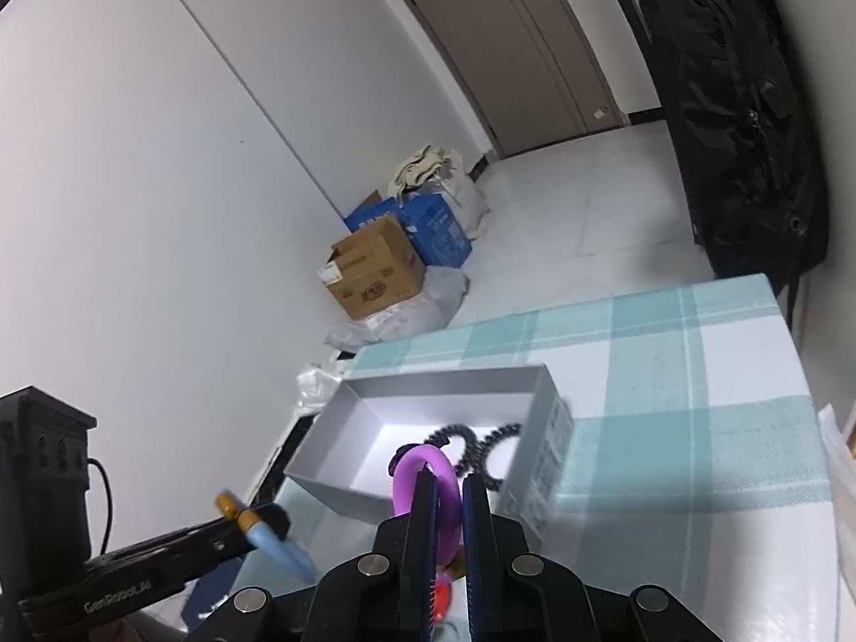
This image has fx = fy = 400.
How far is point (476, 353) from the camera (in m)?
0.37
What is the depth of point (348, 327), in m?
1.26
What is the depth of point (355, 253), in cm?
112.5
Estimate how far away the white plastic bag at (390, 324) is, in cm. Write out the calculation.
Real size ≈ 44.8 cm
Edge pixels: (350, 351), (466, 277)
Size in the image = √((466 − 350)² + (351 − 277)²) = 138 px
Distance = focal length × real size ÷ size in the image = 400 × 44.8 ÷ 138 = 129.9 cm
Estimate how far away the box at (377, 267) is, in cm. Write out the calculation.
Real size ≈ 28.8 cm
Edge pixels: (332, 294), (412, 247)
Size in the image = √((412 − 332)² + (294 − 247)²) = 93 px
Distance = focal length × real size ÷ size in the image = 400 × 28.8 ÷ 93 = 123.9 cm
